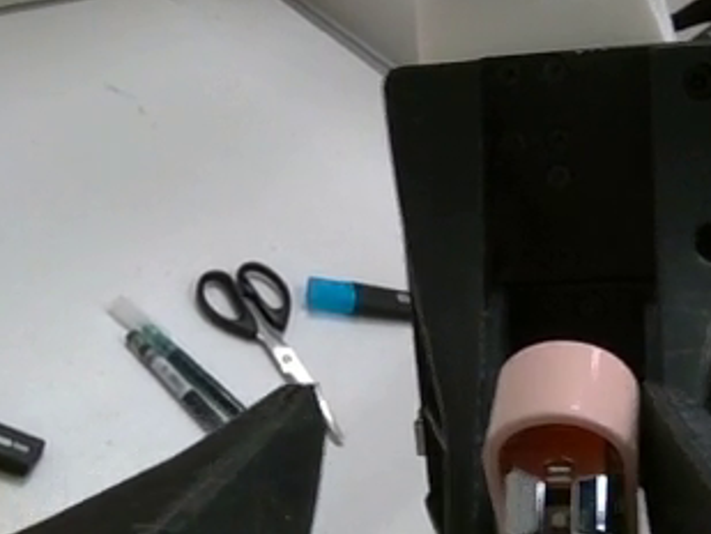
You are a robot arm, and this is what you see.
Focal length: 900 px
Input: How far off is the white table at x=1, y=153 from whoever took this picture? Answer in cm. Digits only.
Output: 69.5
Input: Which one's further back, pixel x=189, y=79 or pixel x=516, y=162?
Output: pixel x=189, y=79
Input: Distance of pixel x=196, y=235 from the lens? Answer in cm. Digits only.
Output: 69.0
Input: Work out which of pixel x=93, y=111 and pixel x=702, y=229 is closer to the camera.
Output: pixel x=702, y=229
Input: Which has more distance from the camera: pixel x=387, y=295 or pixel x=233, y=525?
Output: pixel x=387, y=295
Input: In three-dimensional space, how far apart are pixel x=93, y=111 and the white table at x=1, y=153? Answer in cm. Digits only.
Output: 8.8
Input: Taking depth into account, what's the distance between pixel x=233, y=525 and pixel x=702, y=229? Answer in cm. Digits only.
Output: 10.7
